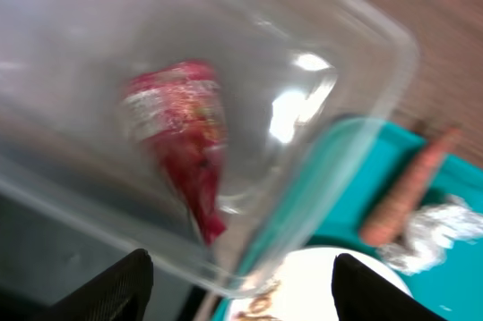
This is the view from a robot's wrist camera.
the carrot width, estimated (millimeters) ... 23
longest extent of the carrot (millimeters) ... 120
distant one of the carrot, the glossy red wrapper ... carrot
